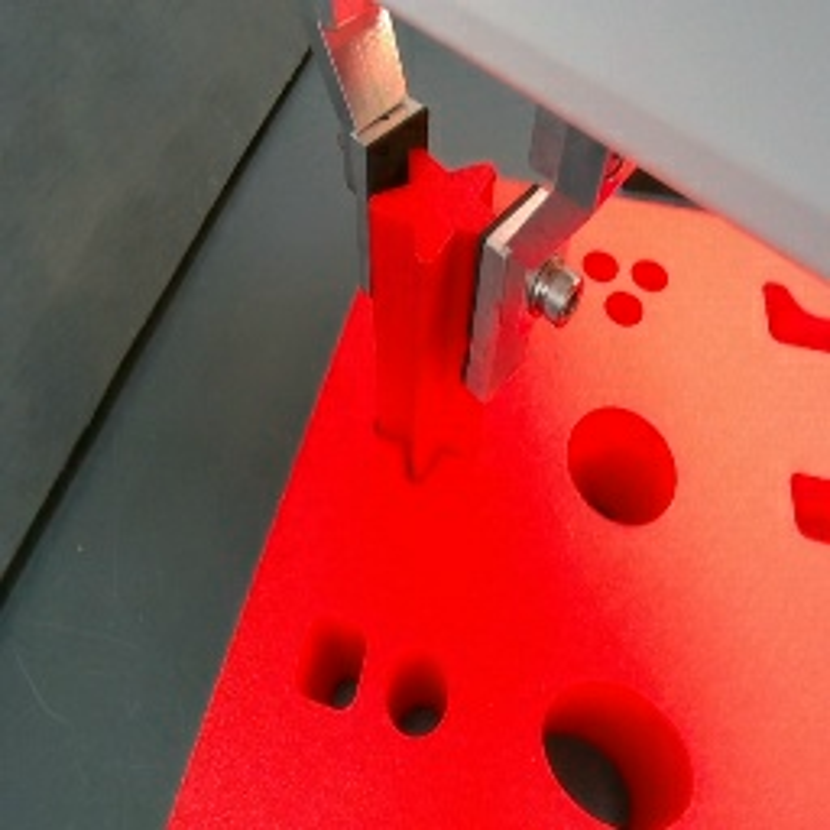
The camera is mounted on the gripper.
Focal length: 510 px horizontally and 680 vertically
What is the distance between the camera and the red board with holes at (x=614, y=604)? about 15.0 cm
